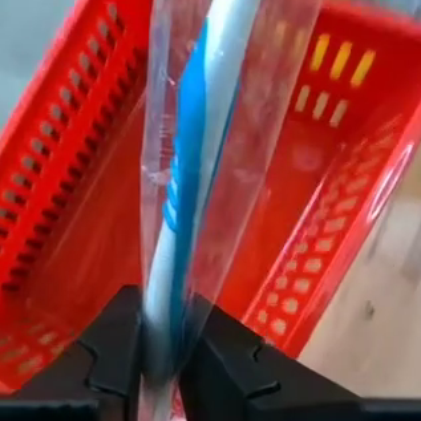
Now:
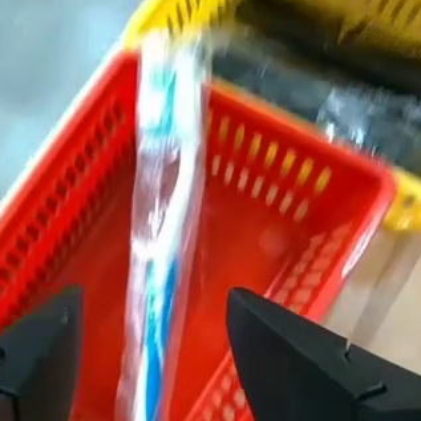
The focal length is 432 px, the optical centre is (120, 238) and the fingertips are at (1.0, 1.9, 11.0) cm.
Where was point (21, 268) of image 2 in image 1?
[26, 208]
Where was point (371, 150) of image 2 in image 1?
out of view
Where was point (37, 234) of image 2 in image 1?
[39, 167]
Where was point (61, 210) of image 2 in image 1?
[64, 139]
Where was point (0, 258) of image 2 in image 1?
[1, 196]
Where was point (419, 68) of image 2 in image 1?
out of view
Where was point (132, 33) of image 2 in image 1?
out of view
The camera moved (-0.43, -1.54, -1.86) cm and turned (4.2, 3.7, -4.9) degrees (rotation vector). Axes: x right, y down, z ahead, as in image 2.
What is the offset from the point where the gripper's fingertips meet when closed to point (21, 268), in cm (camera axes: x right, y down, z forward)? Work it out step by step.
Match in image 1: (26, 208)
Lens distortion: small
Without the rotation = (26, 208) rotated by (-4.2, -3.7, 4.9) degrees = (-2, 230)
Disparity in y = 230 − 268 = -38 px
Pixels from centre = 230 − 238 = -8 px
Depth = (focal length × move down − pixels from centre × move ahead) ÷ disparity = (432 × (-1.54) − (-8) × (-1.86)) ÷ (-38) = (-665.28 − 14.88) ÷ (-38) = -680.16 ÷ (-38) = 17.9 cm
Right of the camera = (x − centre x) × depth ÷ focal length = (21 − 120) × 17.9 ÷ 432 = -4.1 cm
Down from the camera = (y − centre y) × depth ÷ focal length = (268 − 238) × 17.9 ÷ 432 = 1.2 cm
From the fingertips = (right, down, depth) − fingertips = (-4.1, 1.2, 17.9) − (1.0, 1.9, 11.0) = (-5.1, -0.7, 6.9) cm
Between the fingers? no
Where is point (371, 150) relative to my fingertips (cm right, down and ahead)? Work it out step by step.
Match in image 1: out of view, so can't triangulate
Depth by eye ≈ 18.8 cm
Right of the camera ≈ 11.1 cm
Down from the camera ≈ -3.9 cm
From the fingertips = (right, down, depth) − fingertips = (11.1, -3.9, 18.8) − (1.0, 1.9, 11.0) = (10.1, -5.8, 7.8) cm
Between the fingers? no
